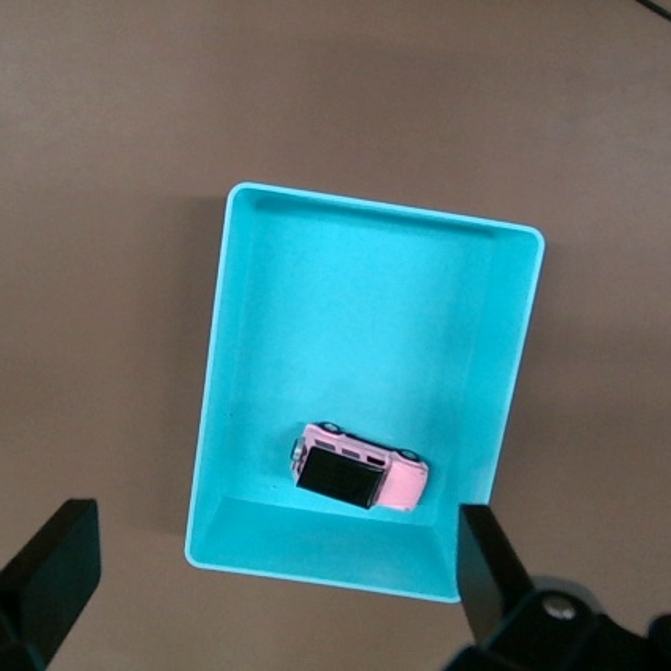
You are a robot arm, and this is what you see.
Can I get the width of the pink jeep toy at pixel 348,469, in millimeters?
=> I'd put it at 56 millimeters.
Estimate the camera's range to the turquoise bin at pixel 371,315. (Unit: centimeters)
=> The camera is 56.3 centimeters from the turquoise bin at pixel 371,315.
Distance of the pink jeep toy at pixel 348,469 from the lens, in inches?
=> Around 21.2 inches.
